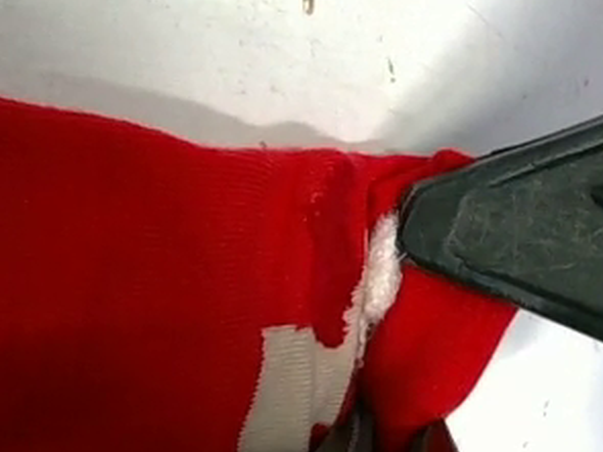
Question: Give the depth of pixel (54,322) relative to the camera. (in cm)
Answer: Around 9.9cm

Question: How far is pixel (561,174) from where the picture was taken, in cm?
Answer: Around 13.4cm

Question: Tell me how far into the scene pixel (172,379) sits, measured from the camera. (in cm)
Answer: Around 11.4cm

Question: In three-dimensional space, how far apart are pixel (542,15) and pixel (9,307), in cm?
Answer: Around 14.6cm

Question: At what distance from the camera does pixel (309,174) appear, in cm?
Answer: Around 12.7cm

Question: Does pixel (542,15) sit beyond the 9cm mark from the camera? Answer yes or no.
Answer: Yes

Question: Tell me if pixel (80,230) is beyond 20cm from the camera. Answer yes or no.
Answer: No

